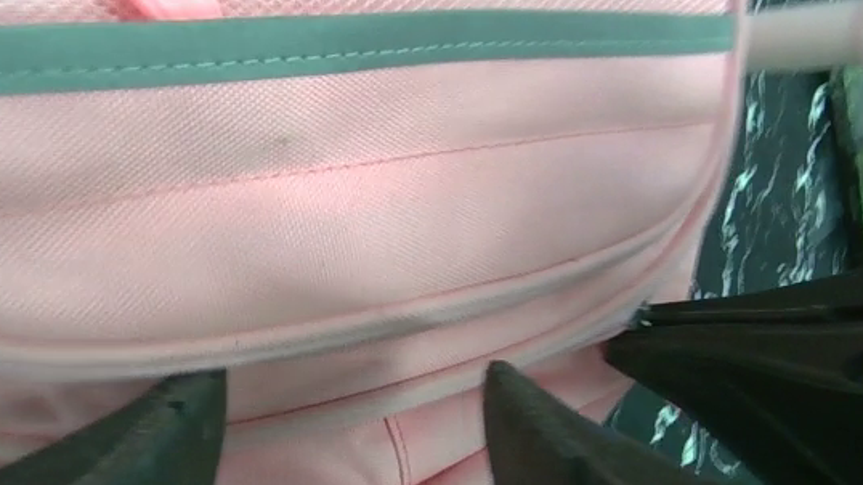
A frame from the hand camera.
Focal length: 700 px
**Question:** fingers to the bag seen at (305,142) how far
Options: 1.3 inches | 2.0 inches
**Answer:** 2.0 inches

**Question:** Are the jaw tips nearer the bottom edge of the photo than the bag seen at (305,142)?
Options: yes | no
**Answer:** yes

